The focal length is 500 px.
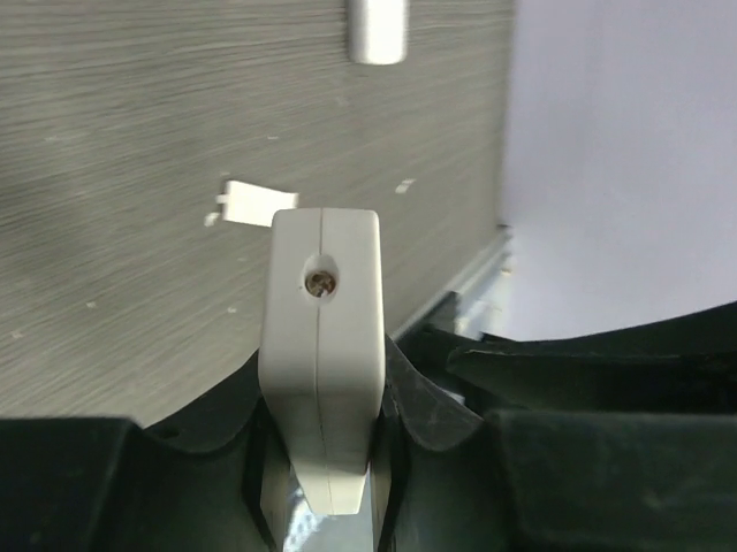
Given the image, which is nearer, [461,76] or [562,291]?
[461,76]

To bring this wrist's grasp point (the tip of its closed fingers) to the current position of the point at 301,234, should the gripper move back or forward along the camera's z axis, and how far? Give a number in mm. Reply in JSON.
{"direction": "back", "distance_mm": 59}

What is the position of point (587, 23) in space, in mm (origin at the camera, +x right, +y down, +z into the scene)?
(261, -302, 607)

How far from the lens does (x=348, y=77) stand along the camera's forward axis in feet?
1.202

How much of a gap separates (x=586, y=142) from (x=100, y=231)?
0.617 m

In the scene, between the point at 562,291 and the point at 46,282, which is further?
the point at 562,291

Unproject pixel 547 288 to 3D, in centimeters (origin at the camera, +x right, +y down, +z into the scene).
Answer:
(27.4, 1.9, 78.4)

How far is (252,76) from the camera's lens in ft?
0.948

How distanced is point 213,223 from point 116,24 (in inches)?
4.40

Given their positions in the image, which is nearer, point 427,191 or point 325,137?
point 325,137

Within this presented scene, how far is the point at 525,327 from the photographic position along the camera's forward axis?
83.4cm

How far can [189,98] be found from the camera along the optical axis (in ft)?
0.837

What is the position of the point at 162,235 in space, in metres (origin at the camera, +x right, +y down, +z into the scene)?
(-0.110, -0.022, 0.259)

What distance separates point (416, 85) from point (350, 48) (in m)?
0.112

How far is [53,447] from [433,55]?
1.631 ft

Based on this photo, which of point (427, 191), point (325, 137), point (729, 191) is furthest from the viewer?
point (729, 191)

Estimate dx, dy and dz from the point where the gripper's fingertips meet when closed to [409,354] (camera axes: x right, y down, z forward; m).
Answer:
(0.056, 0.067, 0.396)

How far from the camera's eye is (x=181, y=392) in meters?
0.292

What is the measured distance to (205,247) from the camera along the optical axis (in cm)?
28.5

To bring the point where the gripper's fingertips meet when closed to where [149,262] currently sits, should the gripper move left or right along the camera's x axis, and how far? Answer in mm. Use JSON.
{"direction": "left", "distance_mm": 103}

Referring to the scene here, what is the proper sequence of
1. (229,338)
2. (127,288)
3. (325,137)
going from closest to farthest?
1. (127,288)
2. (229,338)
3. (325,137)

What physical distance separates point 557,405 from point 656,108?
56.6 centimetres

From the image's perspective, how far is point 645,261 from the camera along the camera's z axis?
695 mm

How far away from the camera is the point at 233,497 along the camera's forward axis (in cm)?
6.3

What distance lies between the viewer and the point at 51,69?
196 mm

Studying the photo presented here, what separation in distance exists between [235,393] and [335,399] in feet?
0.066

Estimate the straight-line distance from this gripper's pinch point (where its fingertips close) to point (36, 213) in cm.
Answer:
14.7
